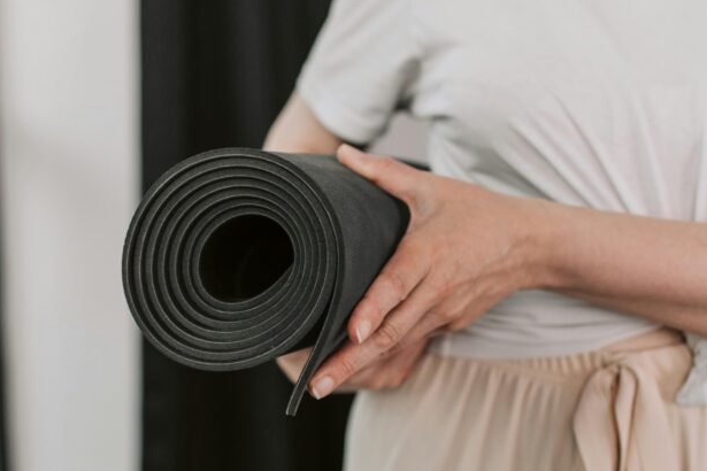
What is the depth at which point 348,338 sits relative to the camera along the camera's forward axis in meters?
0.76

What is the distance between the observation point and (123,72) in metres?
2.09

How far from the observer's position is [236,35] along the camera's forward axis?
218 centimetres

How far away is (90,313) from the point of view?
213 cm

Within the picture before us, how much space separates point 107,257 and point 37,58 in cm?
38

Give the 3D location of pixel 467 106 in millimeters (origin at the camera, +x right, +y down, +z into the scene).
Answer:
(97, -110, 968)

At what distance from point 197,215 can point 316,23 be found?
1686mm

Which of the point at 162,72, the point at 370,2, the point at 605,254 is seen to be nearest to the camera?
the point at 605,254

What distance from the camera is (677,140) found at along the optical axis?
94cm

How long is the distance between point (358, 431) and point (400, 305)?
348 millimetres

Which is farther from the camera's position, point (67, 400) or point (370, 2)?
point (67, 400)

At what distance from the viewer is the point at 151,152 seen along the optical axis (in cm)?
200

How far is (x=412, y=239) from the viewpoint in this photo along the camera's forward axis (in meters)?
0.78

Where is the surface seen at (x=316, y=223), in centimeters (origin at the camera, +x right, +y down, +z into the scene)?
(-2, -1, 69)

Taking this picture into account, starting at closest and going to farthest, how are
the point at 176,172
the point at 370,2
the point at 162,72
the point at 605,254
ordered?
1. the point at 176,172
2. the point at 605,254
3. the point at 370,2
4. the point at 162,72

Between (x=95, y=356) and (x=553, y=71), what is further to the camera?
(x=95, y=356)

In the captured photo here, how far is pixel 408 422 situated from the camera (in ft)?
3.38

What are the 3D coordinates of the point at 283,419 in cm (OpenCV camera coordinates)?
(-14, 38, 233)

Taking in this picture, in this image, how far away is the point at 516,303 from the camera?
1.00 metres

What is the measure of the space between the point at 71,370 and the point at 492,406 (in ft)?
4.36

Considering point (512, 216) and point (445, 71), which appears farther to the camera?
point (445, 71)

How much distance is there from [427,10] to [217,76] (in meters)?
1.26

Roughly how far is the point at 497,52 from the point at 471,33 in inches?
1.2
